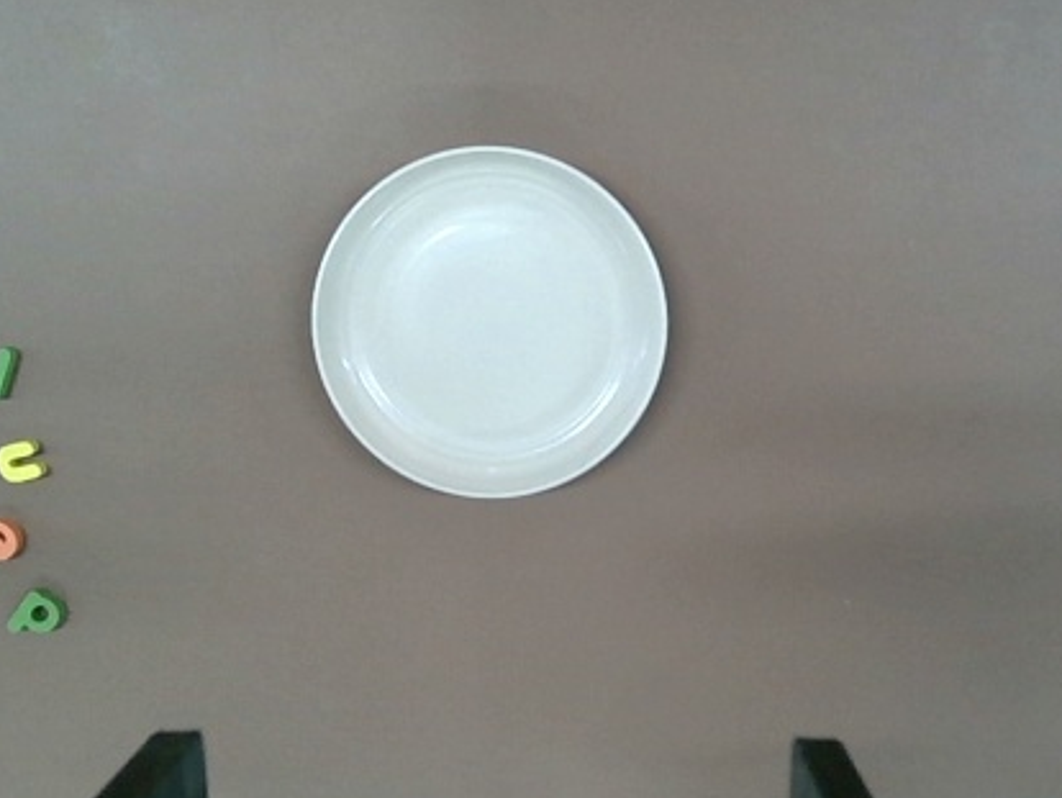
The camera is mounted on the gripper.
Side to side, the width of the beige plate is about 200 mm.
By my estimate, the beige plate is 577 mm from the camera.
